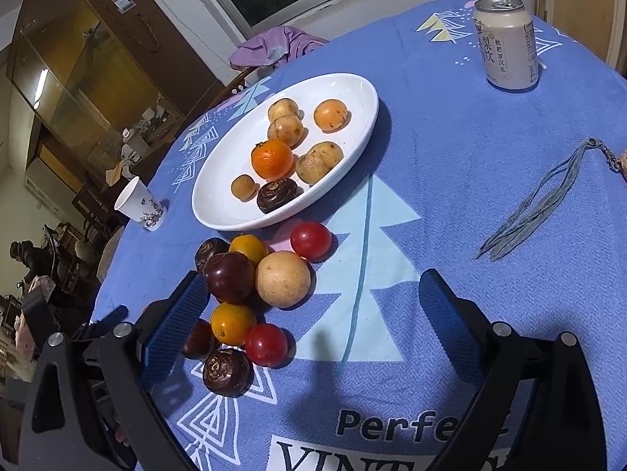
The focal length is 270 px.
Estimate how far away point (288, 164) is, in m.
0.288
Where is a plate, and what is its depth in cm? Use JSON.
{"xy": [348, 93], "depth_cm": 32.6}
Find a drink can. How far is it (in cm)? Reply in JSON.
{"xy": [506, 43], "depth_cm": 17.5}
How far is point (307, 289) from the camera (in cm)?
19.7
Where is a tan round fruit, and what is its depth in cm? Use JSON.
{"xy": [283, 279], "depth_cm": 19.1}
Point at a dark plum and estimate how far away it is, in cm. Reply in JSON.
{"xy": [229, 278], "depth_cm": 18.4}
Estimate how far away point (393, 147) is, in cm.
25.5
